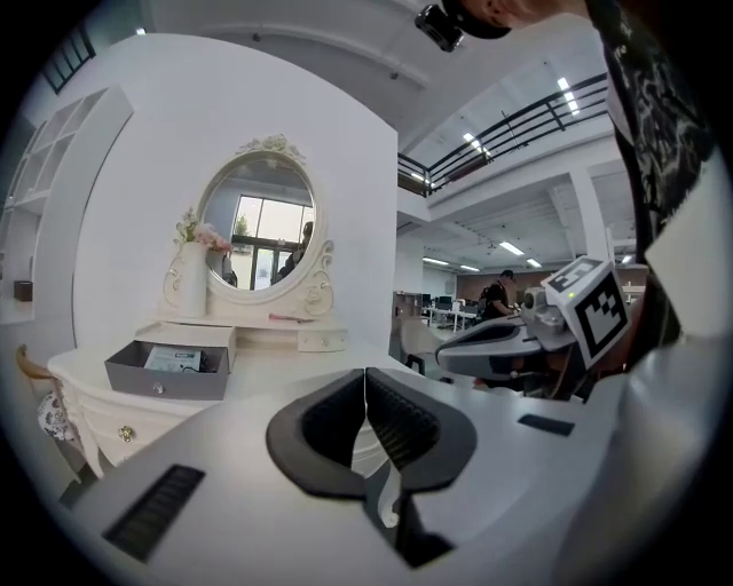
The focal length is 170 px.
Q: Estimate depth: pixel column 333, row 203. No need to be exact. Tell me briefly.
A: Maybe 0.70 m.
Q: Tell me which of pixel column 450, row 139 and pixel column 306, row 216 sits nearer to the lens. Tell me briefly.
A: Looks like pixel column 306, row 216.
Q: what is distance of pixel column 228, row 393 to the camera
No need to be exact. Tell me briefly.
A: Around 0.25 m.
